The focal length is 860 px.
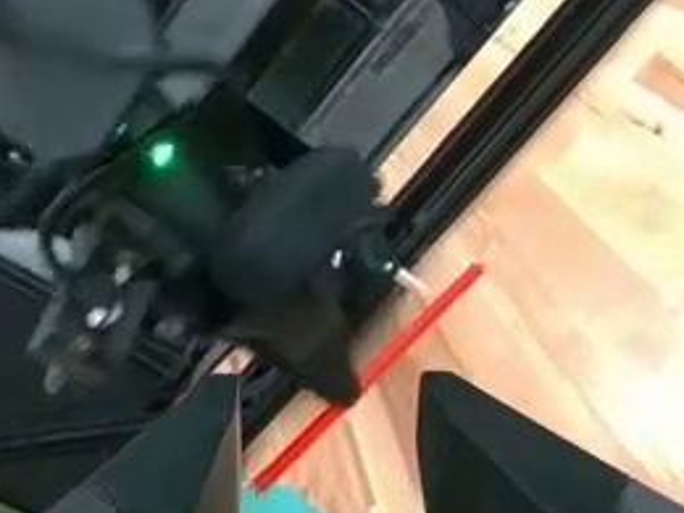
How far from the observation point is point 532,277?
22.65 inches

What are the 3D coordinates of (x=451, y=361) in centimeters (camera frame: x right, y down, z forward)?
(7.3, 7.2, 59.3)

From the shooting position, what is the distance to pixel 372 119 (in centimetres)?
345.7

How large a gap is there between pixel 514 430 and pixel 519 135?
618 millimetres

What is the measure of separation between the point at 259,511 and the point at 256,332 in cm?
27.7

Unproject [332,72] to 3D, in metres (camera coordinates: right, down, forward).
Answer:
(-0.048, -0.764, 3.558)

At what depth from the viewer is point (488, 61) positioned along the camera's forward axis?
2.661ft

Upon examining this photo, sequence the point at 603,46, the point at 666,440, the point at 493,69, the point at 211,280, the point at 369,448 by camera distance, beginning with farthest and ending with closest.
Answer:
the point at 493,69 > the point at 603,46 > the point at 369,448 > the point at 666,440 > the point at 211,280

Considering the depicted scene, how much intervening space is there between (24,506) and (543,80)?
580 mm

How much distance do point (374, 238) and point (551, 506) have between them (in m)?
0.66

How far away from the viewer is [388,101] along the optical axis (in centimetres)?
344.6

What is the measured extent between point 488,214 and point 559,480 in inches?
23.40

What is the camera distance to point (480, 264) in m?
0.63

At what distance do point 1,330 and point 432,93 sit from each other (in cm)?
197.1

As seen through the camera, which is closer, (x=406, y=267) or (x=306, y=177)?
(x=306, y=177)

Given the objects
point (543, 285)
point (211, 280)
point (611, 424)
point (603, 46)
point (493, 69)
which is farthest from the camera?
point (493, 69)

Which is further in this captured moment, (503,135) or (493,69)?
(493,69)

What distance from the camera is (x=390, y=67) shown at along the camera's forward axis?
3.55 meters

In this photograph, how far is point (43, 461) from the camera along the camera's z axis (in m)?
0.74

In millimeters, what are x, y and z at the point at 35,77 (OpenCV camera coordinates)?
(-101, -59, 273)

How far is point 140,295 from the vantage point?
12.37 inches

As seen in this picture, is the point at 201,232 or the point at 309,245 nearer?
the point at 309,245

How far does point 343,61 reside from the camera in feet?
11.69
